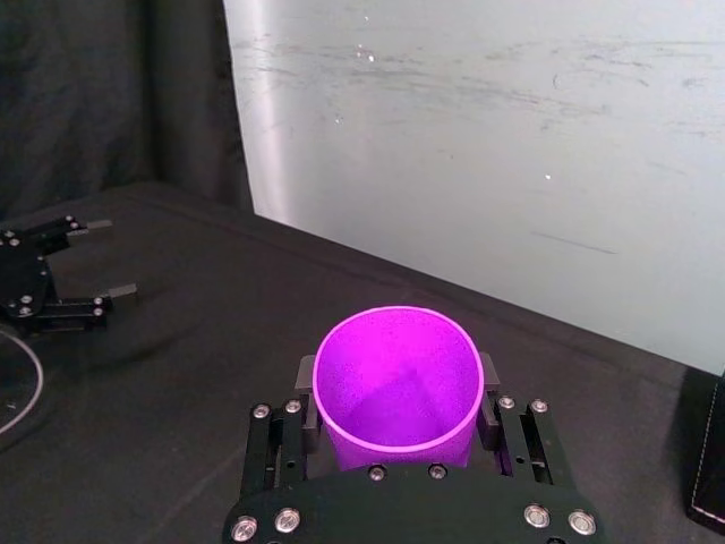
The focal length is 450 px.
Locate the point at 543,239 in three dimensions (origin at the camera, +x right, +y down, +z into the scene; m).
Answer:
(0.266, -0.059, 0.672)

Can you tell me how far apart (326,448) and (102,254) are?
42.0 cm

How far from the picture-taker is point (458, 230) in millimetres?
762

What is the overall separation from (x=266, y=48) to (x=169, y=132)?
25.1 centimetres

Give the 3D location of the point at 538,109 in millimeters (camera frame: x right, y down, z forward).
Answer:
(230, -228, 595)

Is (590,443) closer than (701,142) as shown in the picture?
Yes

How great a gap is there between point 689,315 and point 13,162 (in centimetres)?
97.6

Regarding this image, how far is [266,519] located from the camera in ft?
0.37

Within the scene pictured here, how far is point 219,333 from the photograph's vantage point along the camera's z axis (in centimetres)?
42.3

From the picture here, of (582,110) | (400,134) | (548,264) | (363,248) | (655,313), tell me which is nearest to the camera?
(582,110)

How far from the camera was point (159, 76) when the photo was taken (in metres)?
0.75

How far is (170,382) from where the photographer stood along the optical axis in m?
0.37

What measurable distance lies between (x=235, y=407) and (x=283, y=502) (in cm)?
24.8

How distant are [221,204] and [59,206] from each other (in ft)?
0.87

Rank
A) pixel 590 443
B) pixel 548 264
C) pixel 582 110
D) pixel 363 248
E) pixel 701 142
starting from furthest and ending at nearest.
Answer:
1. pixel 363 248
2. pixel 548 264
3. pixel 582 110
4. pixel 701 142
5. pixel 590 443

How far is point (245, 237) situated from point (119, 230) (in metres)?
0.19

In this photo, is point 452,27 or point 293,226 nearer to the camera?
point 452,27

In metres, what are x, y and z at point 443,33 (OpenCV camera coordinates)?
(0.109, -0.350, 0.630)

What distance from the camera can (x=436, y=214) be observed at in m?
0.78

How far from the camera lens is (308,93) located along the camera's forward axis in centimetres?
84.1

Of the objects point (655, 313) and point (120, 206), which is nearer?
point (655, 313)

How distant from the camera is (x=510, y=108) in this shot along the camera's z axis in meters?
0.62

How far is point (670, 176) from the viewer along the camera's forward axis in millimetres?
533
